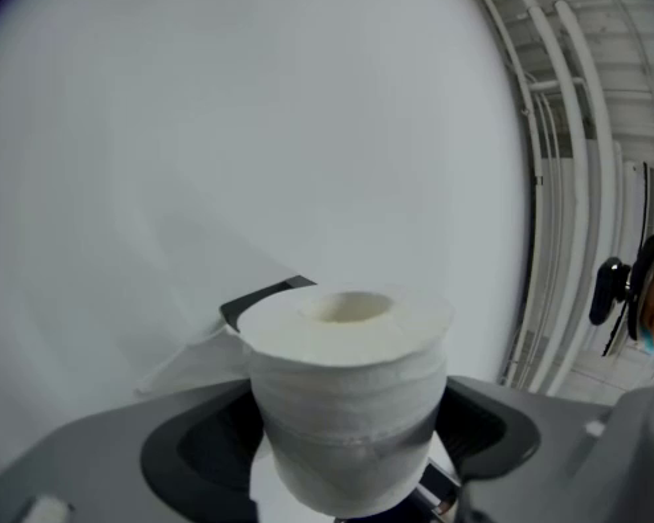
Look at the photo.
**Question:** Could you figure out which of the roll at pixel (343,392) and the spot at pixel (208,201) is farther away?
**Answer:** the spot at pixel (208,201)

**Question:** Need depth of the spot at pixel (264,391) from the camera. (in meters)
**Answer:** 0.061 meters

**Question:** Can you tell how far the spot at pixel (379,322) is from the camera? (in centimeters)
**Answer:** 6.9 centimeters

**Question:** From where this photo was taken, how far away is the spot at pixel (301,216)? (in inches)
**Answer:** 9.1 inches

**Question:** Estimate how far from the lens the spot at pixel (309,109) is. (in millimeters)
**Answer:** 216 millimeters

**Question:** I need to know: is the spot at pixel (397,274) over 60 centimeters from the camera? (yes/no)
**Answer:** no

